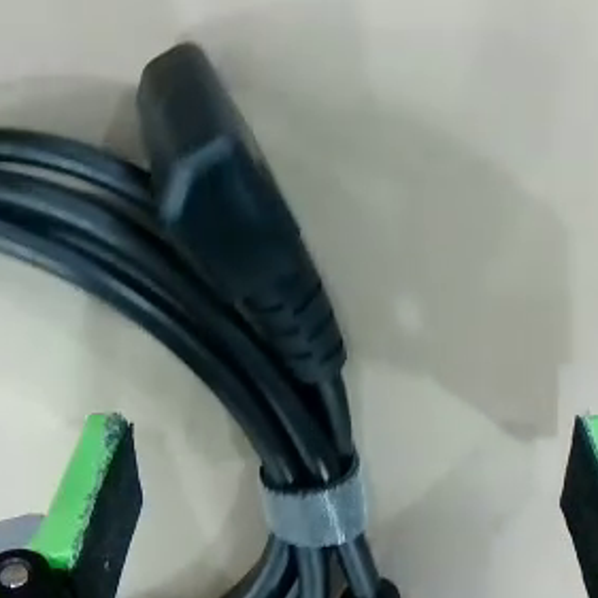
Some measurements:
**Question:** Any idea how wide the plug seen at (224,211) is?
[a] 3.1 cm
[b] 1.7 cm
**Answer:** b

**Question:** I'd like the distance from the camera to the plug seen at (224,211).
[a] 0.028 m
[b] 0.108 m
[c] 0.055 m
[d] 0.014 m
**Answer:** b

